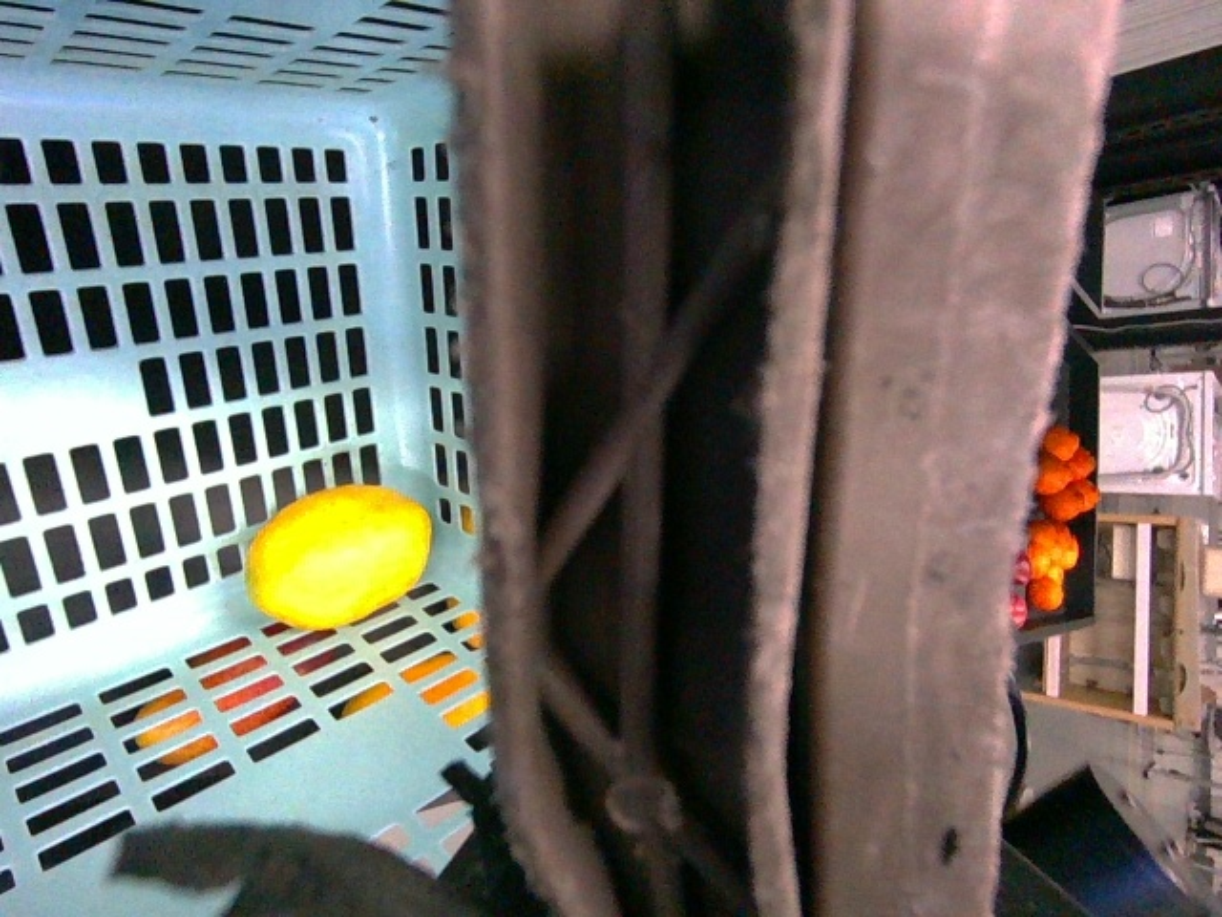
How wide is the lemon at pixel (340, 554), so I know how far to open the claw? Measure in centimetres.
That'd be about 7.9 centimetres.
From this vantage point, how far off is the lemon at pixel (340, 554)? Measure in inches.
About 12.4 inches from the camera.
